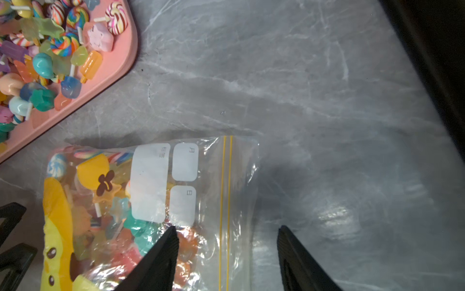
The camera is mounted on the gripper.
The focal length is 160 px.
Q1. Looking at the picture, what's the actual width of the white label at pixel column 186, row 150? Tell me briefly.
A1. About 21 mm.

